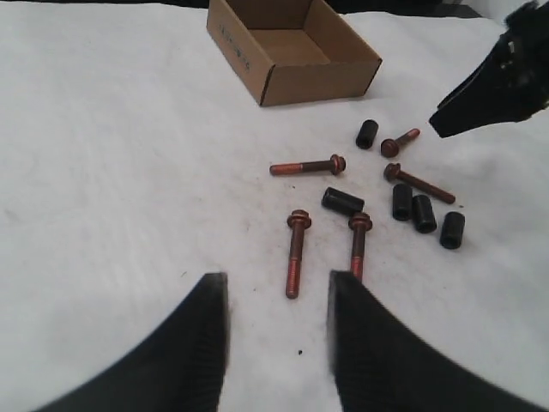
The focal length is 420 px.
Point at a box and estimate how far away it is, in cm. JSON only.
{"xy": [292, 47], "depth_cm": 52.6}
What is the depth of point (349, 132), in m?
0.442
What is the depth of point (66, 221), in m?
0.287
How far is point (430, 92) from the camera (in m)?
0.545
